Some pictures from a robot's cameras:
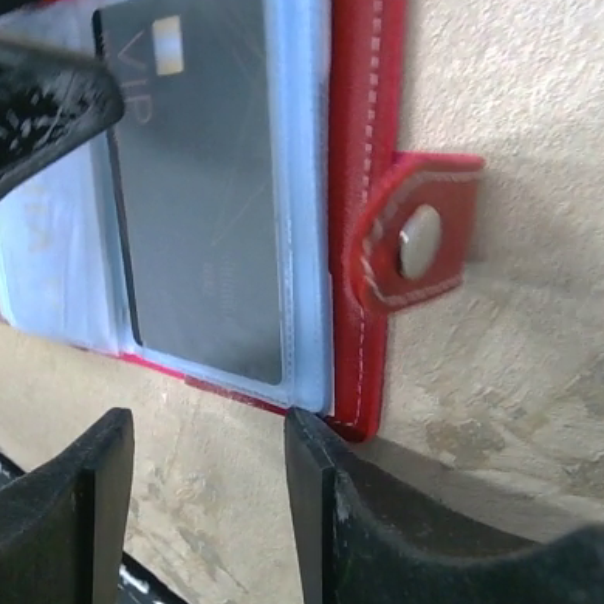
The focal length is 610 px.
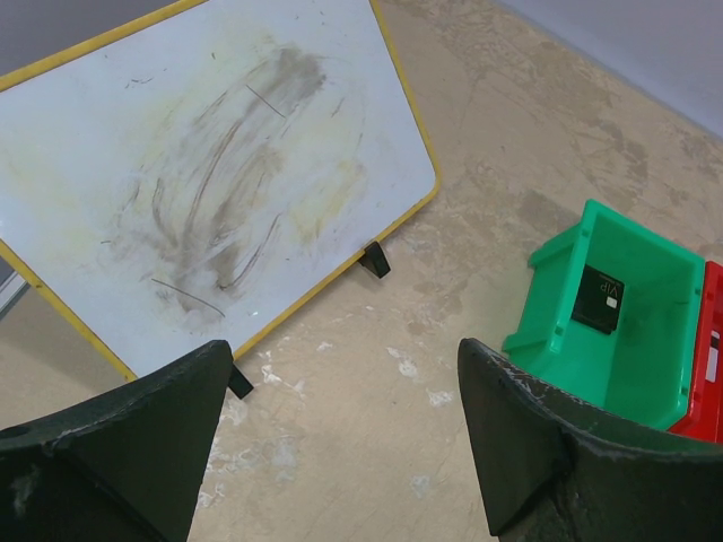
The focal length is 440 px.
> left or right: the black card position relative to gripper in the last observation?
right
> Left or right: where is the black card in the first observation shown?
left
